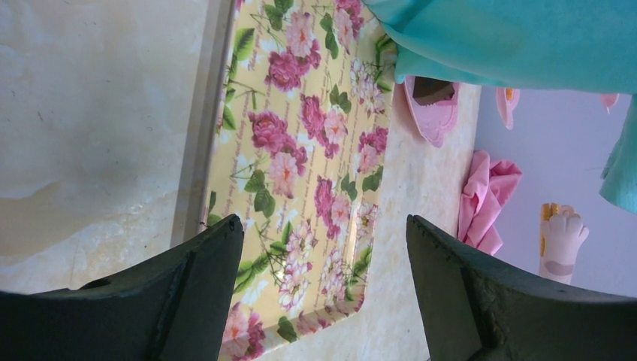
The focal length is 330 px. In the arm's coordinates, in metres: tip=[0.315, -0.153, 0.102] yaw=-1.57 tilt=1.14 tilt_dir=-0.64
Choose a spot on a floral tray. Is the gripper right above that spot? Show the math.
Floral tray: pixel (295, 176)
Where the gripper would land: (213, 206)
Gap right in the picture ≈ 0.073 m
Gap up in the picture ≈ 0.016 m
Picture right, in the arm's axes = (cos(yaw), sin(yaw)) = (cos(-1.57), sin(-1.57)) = (0.001, -1.000)
Picture up, in the arm's axes = (-sin(yaw), cos(yaw)) = (1.000, 0.001)
Move = gap right × picture right + gap up × picture up = 0.073 × (0.001, -1.000) + 0.016 × (1.000, 0.001) = (0.016, -0.073) m
New position = tip + move = (0.315, -0.153) + (0.016, -0.073) = (0.331, -0.226) m
Distance to move = √(0.016² + (-0.073)²) = 0.075 m
Lined up (within 0.02 m)? 0.075 ≥ 0.02, so no
